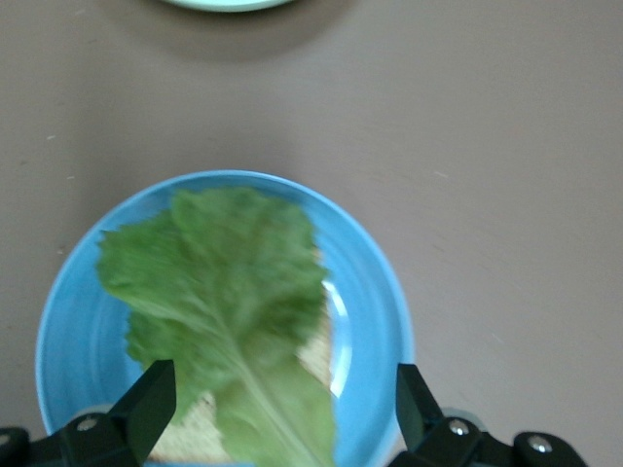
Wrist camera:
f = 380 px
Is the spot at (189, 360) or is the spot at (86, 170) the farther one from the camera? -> spot at (86, 170)
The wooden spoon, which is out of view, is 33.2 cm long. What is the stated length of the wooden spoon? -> 33.2 cm
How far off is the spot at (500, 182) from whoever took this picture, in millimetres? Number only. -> 242
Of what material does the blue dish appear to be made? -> Apparently plastic
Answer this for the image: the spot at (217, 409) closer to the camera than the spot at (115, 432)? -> no
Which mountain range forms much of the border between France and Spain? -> The Pyrenees form much of the border between France and Spain.
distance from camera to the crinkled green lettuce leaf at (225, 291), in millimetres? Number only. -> 187
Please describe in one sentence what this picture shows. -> A green lettuce leaf rests on top of a pale, bread-like item on a blue plate, with two black gripper fingers at the lower edge and part of another light-coloured round object at the top of a greyish surface.
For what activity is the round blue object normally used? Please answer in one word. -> Dining
